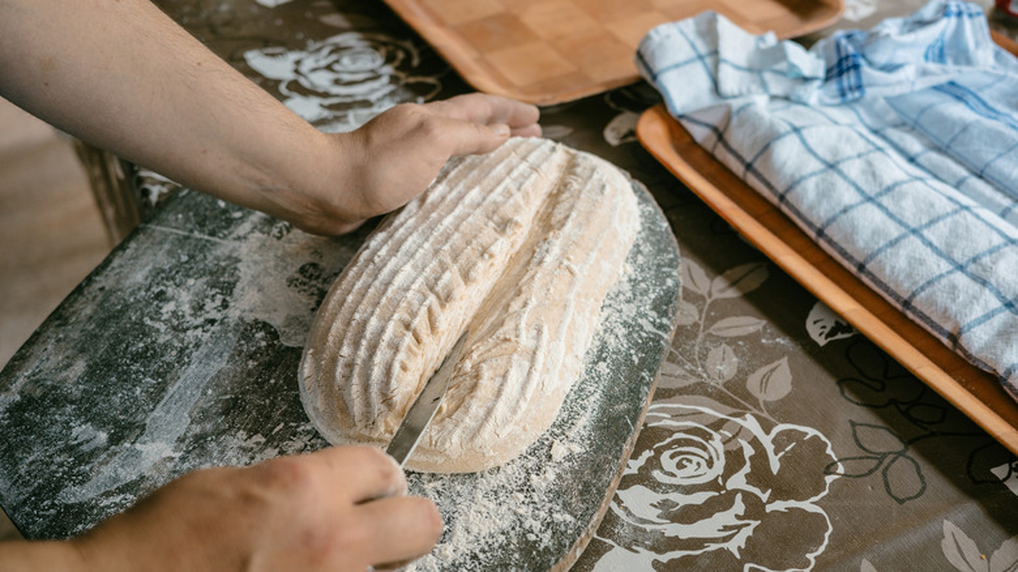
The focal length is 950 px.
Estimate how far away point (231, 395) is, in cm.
60.2
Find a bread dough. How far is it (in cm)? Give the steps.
Pixel: (483, 282)
Edge pixels: (339, 442), (608, 165)
Apparent size = sqrt((608 - 339)**2 + (442 - 165)**2) = 386 px
Physical size ~ 24.8 cm
Distance = focal length * physical size / apparent size = 950 * 24.8 / 386 = 61.0 cm
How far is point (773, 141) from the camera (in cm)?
73.0
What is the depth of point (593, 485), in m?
0.558
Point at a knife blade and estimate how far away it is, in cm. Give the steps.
Pixel: (424, 406)
Edge pixels: (396, 461), (466, 332)
Apparent size = sqrt((466 - 396)**2 + (461 - 332)**2) = 147 px
Physical size ~ 8.4 cm
Distance = focal length * physical size / apparent size = 950 * 8.4 / 147 = 54.3 cm
